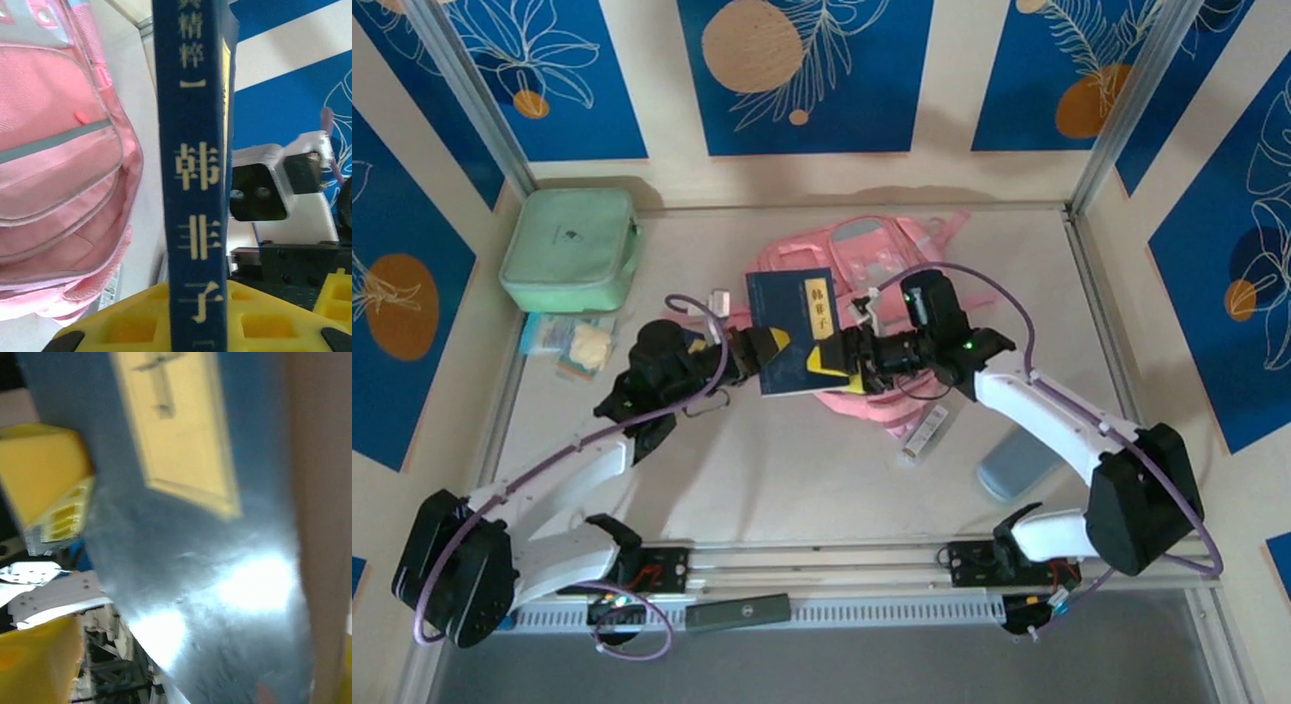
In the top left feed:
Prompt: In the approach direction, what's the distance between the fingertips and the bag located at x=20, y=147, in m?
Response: I'd say 0.168 m.

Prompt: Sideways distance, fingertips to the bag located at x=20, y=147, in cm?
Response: Looks like 14.5 cm left.

